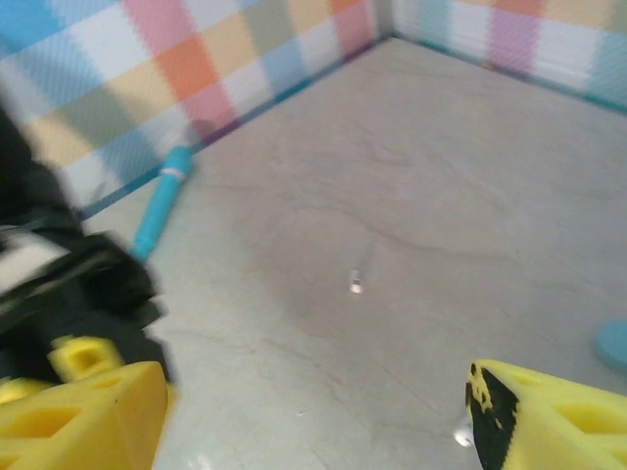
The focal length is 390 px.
Point x=244, y=21 is how far from the camera?
A) 34 cm B) 68 cm

B

Point x=478, y=93 is how far from the camera?
A) 60 cm B) 102 cm

A

Point x=122, y=120 is how far from the camera?
A) 67 cm B) 100 cm

A

Point x=317, y=219 is how far from the camera?
A) 53 cm B) 86 cm C) 229 cm D) 140 cm

A

Point x=96, y=238 is how far from the camera?
A) 18 cm B) 29 cm C) 46 cm D) 72 cm

A

Point x=420, y=107 is how far from the camera?
A) 62 cm B) 103 cm

A

Report the depth value at point x=483, y=385.
A) 8 cm B) 1 cm C) 2 cm D) 4 cm

A

what is distance between point x=317, y=219 and point x=122, y=120
A) 84 cm B) 41 cm C) 353 cm D) 172 cm

B

